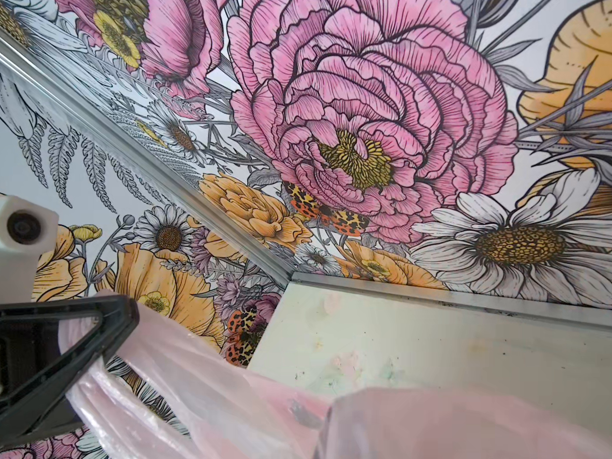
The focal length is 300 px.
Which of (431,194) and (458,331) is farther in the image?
(458,331)

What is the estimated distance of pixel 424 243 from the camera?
0.444 meters

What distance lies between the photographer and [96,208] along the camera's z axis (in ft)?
2.126

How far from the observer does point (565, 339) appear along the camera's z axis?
354 mm

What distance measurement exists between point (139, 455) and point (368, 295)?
0.522 metres

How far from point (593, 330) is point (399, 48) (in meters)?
0.412

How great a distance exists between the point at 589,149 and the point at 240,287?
0.758 meters

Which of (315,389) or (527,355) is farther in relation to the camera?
(315,389)

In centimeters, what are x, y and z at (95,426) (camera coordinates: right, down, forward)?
(-10.9, 9.7, 16.7)

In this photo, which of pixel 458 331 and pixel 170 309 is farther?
pixel 170 309

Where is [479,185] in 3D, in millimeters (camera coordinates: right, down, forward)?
(188, -44, 306)

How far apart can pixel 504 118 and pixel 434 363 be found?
14.35 inches

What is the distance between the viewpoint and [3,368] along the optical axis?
0.578 ft

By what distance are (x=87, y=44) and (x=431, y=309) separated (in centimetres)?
64.7

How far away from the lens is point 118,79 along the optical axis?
515 millimetres

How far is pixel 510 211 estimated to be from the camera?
31.1 centimetres

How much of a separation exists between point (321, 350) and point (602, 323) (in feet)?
1.566

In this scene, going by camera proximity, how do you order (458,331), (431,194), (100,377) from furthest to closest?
(458,331) → (431,194) → (100,377)

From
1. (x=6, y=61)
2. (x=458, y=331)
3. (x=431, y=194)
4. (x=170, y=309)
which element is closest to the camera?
(x=431, y=194)

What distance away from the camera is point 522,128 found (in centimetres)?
23.9

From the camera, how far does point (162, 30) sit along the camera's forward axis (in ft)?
1.250

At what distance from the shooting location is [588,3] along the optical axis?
6.58 inches

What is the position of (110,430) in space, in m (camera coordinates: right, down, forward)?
(-0.099, 0.097, 0.163)
